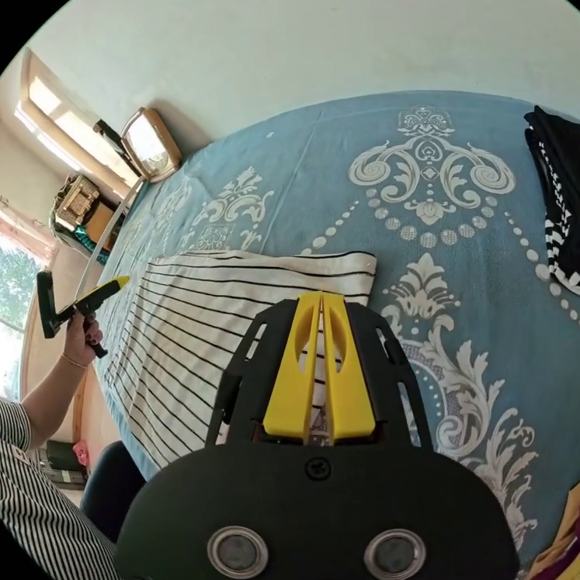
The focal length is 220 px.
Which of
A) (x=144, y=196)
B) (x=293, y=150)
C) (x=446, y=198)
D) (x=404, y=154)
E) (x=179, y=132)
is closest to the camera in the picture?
(x=446, y=198)

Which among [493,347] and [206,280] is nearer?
[493,347]

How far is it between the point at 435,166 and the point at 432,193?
0.069 meters

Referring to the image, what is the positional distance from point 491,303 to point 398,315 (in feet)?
0.348

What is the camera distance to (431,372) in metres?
0.171

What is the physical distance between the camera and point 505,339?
0.142m

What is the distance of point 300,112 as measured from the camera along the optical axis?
55.5cm

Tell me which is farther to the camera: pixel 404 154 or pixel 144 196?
pixel 144 196

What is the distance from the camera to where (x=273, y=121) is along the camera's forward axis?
612 mm

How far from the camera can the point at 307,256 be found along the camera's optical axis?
30.4 cm

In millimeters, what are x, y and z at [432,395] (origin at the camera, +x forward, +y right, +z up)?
(162, 134, -101)

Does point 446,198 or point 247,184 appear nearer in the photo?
point 446,198

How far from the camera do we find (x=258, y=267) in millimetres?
331

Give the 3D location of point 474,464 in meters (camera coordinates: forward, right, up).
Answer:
(0.110, 0.164, -0.162)

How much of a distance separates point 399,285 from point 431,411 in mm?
140

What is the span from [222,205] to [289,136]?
0.851 ft

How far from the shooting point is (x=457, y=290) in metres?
0.188

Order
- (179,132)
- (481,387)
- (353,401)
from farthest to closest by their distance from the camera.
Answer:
(179,132) → (481,387) → (353,401)

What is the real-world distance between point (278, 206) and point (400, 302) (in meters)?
0.291

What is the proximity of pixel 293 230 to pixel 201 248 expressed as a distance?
0.250m

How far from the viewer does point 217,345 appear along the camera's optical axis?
0.316 metres

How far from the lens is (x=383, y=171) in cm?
31.0

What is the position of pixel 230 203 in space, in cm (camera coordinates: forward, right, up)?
(50.0, -14.6, 20.7)
